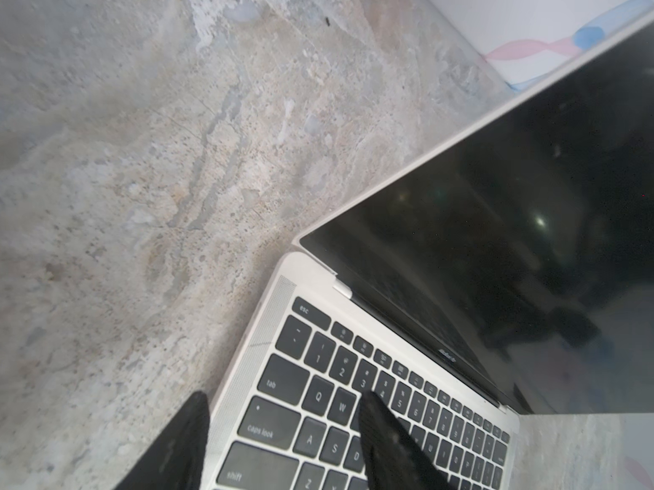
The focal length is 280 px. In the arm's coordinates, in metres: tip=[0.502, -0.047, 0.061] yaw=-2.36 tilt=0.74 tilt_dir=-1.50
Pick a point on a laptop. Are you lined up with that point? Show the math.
Laptop: at (489, 294)
Spot straight below the gripper: (245, 368)
Gap right in the picture ~ 0.112 m
Gap up in the picture ~ 0.029 m
Picture right, in the arm's axes = (cos(yaw), sin(yaw)) = (cos(-2.36), sin(-2.36)) = (-0.710, -0.704)
Picture up, in the arm's axes = (-sin(yaw), cos(yaw)) = (0.704, -0.710)
Move = gap right * picture right + gap up * picture up = 0.112 * (-0.710, -0.704) + 0.029 * (0.704, -0.710) = (-0.059, -0.099) m
Goal = tip + move = (0.502, -0.047) + (-0.059, -0.099) = (0.443, -0.146) m
Distance to move = sqrt((-0.059)**2 + (-0.099)**2) = 0.115 m
Lined up (within 0.02 m)? 0.115 >= 0.02, so no
